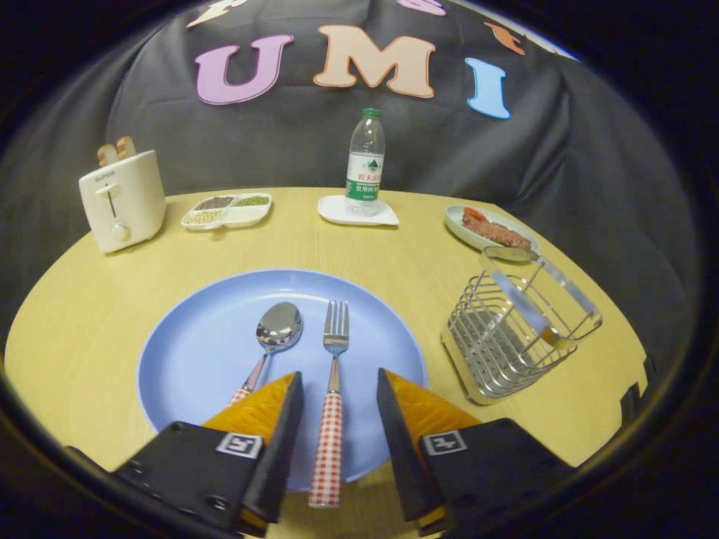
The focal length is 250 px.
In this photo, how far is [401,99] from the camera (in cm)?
52.0

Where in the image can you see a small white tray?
[384, 217]

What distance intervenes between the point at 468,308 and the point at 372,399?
11.4 cm

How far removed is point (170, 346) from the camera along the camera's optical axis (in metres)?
0.14

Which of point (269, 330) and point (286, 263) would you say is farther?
point (286, 263)

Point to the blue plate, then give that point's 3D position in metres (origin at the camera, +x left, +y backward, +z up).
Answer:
(197, 359), at (0.127, -0.150, -0.081)

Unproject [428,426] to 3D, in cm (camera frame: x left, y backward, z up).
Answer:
(-3.0, -7.8, -7.3)

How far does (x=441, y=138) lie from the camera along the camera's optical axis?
0.61 m

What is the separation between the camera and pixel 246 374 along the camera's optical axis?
0.502 ft

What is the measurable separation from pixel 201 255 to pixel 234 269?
2.77 inches

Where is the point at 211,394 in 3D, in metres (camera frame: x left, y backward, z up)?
(0.104, -0.130, -0.102)

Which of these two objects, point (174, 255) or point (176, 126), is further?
point (176, 126)

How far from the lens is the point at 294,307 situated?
20.9cm

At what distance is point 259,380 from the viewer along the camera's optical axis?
0.15 m

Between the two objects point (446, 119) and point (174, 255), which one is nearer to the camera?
point (174, 255)

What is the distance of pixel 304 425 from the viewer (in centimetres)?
12.6

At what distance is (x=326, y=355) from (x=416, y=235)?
30.7 centimetres

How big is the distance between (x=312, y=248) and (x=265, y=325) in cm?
17.2

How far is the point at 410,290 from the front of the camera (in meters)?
0.28
